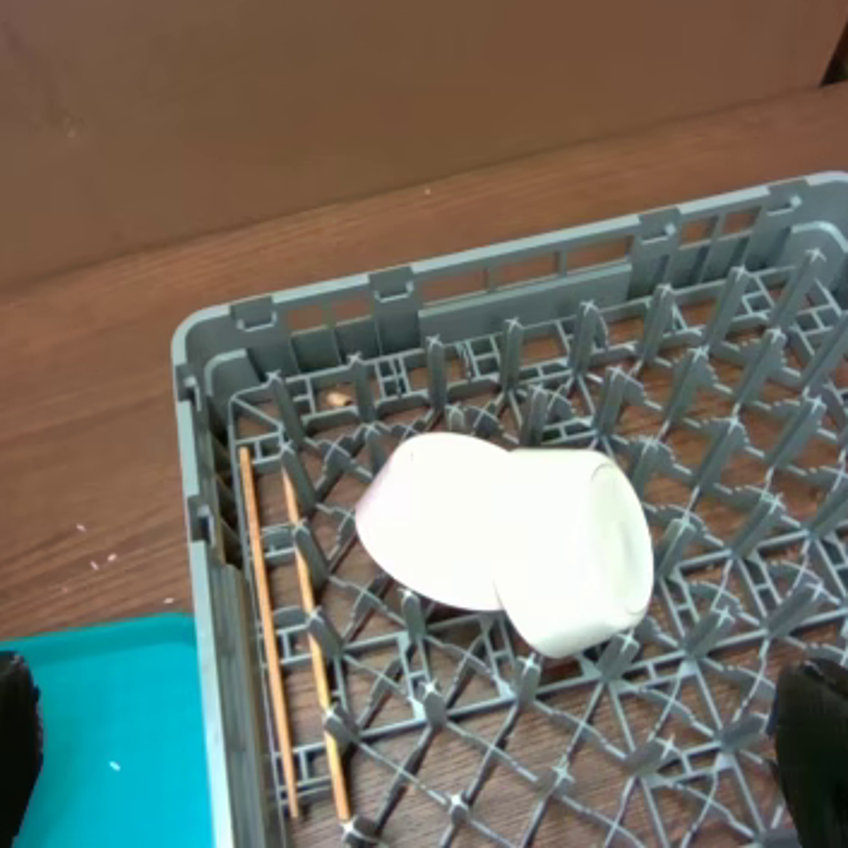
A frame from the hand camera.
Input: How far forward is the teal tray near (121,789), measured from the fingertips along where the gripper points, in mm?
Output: 254 mm.
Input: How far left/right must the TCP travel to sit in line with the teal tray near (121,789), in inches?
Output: 6.8 in left.
